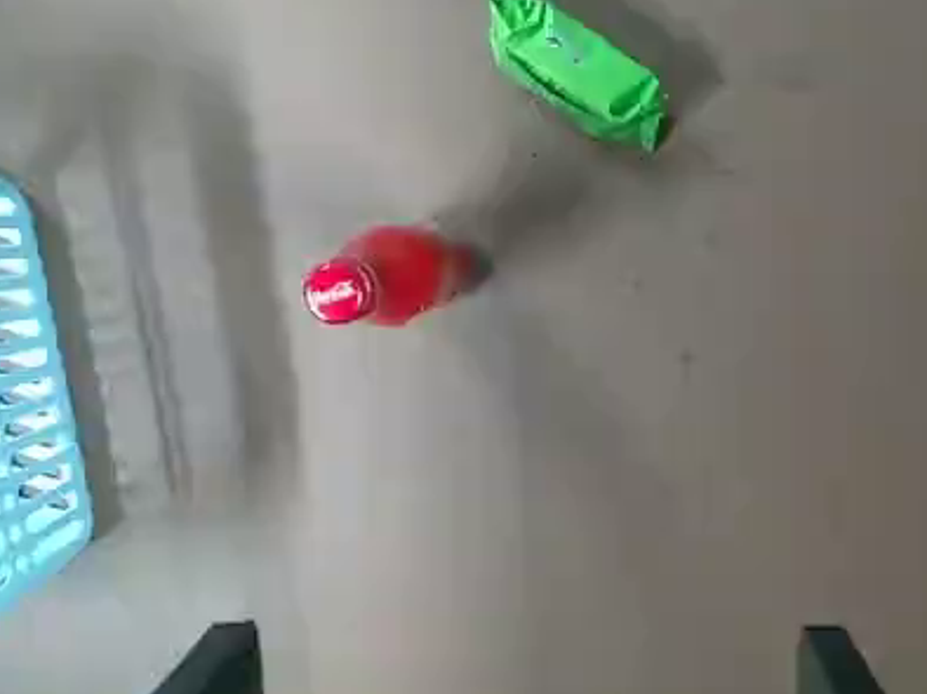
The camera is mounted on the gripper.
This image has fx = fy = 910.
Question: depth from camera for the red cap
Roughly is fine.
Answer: 39 centimetres.

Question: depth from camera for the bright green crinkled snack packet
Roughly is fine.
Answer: 50 centimetres.

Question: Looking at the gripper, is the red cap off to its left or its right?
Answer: Left.

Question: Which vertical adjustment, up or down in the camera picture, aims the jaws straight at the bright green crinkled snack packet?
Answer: Up.

